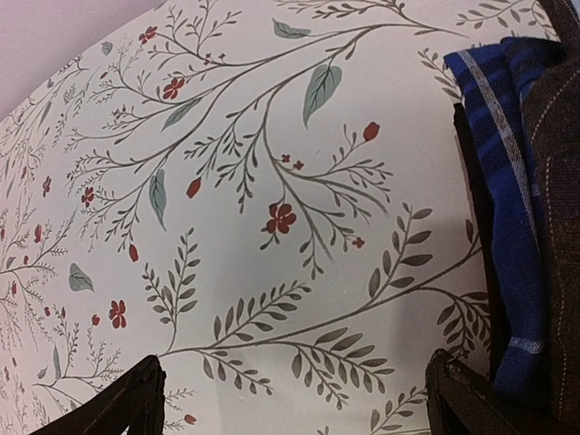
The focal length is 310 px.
Report the horizontal and vertical correction that brings the gripper in line with the cloth @ x=482, y=70.

Right: 5.9 cm, up: 9.6 cm.

How far should I advance the hand so its fingertips are level with the cloth @ x=482, y=70?

Roughly 2.7 cm.

